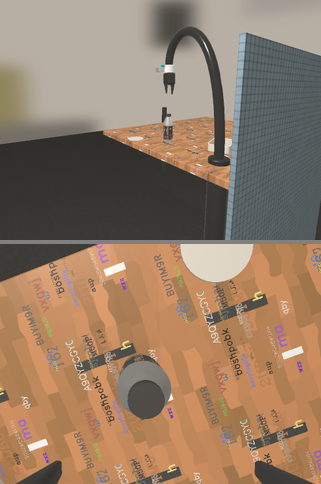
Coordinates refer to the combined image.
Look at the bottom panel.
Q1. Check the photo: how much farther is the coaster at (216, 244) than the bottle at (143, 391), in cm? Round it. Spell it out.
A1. fourteen centimetres

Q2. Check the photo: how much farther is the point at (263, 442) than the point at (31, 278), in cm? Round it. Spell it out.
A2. five centimetres

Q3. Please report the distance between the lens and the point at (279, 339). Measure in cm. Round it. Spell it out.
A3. forty centimetres

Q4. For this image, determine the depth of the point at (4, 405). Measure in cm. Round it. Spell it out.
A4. thirty-seven centimetres

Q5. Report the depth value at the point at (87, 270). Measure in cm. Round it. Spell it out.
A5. thirty-six centimetres

